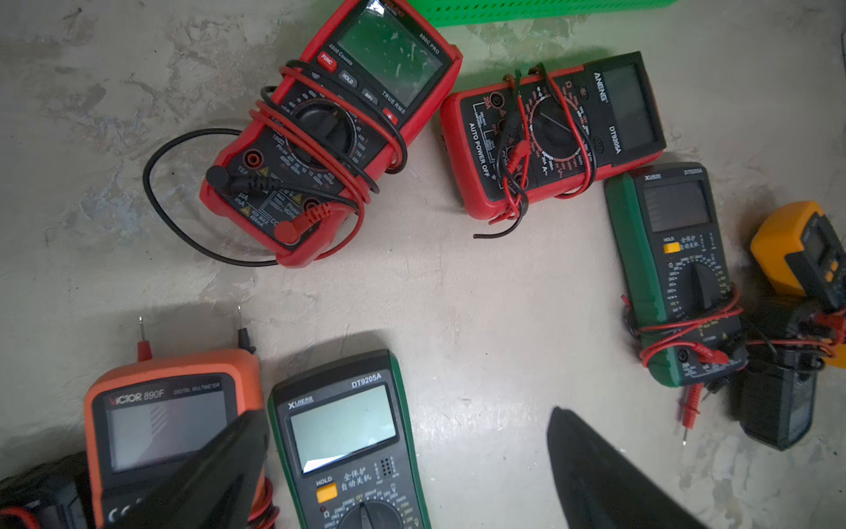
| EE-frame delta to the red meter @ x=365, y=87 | Left by 0.026 m, up by 0.093 m and forward by 0.138 m |
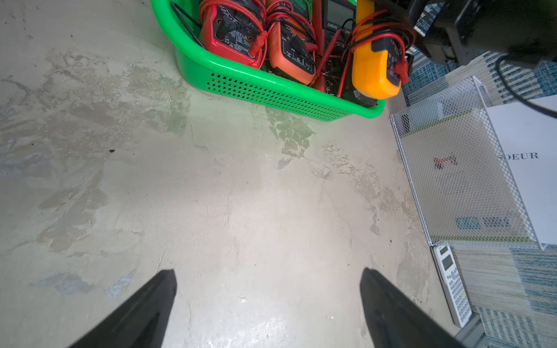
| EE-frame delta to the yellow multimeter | Right by 0.103 m, up by 0.076 m and forward by 0.142 m |
